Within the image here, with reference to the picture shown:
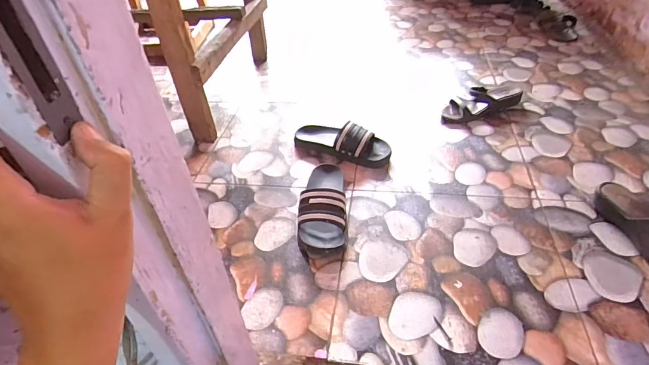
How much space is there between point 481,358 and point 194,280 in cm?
46.7

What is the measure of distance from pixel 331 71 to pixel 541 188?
0.862m

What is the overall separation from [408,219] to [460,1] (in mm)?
1538

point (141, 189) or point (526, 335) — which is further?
point (526, 335)

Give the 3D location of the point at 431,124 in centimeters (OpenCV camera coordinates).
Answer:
(29.9, -16.4, 112.4)

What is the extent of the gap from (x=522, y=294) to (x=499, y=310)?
0.177 ft

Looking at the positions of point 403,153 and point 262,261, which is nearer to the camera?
point 262,261

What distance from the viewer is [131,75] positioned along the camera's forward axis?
26.6 centimetres

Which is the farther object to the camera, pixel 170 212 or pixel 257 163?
pixel 257 163

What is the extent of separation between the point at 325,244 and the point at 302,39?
1301 millimetres

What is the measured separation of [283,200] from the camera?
918mm

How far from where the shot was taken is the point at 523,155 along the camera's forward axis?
3.143 feet

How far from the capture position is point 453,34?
1.618 metres

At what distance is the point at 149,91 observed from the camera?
0.287m

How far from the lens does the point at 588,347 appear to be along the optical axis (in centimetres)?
60.6

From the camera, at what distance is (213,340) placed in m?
0.427

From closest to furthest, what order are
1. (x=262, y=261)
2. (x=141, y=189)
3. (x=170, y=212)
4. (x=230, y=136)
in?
(x=141, y=189) → (x=170, y=212) → (x=262, y=261) → (x=230, y=136)

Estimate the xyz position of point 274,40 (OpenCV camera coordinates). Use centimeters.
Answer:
(-22.2, -62.9, 178.2)

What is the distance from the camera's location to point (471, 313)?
2.186ft

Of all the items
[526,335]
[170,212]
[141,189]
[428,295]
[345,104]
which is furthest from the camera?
[345,104]

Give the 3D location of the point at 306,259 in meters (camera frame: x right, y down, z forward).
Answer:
(-0.034, 0.150, 0.783)

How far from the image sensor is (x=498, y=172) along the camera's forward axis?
0.929 meters

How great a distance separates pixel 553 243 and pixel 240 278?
0.601m
